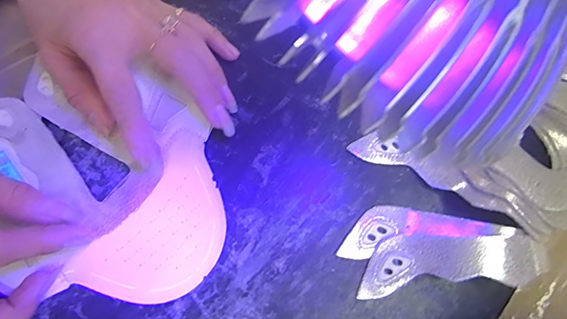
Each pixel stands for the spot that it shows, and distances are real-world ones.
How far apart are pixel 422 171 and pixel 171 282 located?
0.158 meters

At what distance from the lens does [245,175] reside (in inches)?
9.54

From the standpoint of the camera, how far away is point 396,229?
0.747 ft

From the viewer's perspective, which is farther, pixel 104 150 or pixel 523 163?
pixel 104 150

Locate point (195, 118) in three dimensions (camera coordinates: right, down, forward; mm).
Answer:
(-54, -25, 244)

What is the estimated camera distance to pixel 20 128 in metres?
0.245

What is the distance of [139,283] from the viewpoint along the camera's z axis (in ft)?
0.730

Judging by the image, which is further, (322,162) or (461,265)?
(322,162)

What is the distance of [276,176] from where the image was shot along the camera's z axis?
0.241 m

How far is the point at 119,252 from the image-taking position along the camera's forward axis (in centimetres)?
22.8

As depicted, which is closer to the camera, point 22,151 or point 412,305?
point 412,305

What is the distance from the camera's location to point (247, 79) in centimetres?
26.2

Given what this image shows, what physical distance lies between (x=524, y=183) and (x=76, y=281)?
0.250m

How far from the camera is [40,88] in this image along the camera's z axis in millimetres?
252

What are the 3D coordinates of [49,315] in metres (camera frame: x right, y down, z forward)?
(-0.131, 0.087, 0.222)

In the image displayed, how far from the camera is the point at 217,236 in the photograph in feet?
0.752

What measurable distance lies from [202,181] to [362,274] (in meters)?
0.107

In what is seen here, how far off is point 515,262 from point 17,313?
0.253 metres

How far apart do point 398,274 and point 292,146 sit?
3.76 inches

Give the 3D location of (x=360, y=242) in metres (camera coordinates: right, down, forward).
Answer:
(0.044, 0.048, 0.228)
